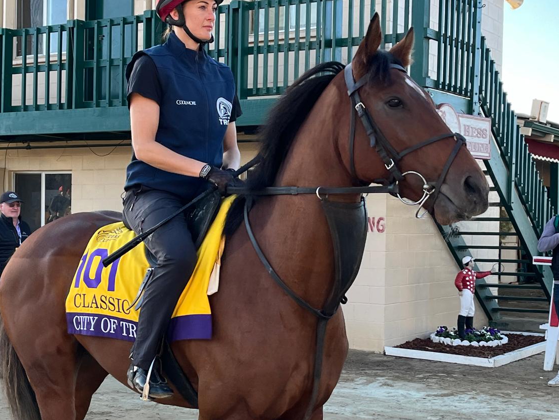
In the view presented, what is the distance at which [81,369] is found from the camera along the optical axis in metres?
4.03

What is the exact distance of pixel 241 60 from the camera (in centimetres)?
1072

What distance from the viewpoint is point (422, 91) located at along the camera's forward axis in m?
2.87

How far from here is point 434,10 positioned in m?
12.0

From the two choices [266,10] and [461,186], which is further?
[266,10]

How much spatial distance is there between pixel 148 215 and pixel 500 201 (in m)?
8.87

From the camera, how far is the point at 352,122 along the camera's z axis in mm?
2863

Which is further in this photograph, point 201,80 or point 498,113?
point 498,113

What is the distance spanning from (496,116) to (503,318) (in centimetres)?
447

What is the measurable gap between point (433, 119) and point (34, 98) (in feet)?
33.6

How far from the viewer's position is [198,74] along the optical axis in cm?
347

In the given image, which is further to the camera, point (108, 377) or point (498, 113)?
point (498, 113)

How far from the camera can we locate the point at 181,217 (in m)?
3.28

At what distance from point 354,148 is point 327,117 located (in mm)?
205

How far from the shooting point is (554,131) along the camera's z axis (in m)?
14.8

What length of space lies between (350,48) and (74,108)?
4474mm

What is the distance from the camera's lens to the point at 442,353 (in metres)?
9.86

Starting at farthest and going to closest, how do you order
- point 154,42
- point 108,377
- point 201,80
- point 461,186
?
point 154,42 → point 108,377 → point 201,80 → point 461,186

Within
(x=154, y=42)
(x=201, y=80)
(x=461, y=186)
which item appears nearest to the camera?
(x=461, y=186)

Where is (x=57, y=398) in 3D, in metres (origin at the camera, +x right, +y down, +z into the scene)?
(-1.11, 0.93, 3.78)

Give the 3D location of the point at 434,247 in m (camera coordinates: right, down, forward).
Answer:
(2.28, 0.55, 11.18)

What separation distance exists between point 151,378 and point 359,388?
17.2ft

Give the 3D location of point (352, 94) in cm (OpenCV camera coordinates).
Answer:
(27, -43, 290)
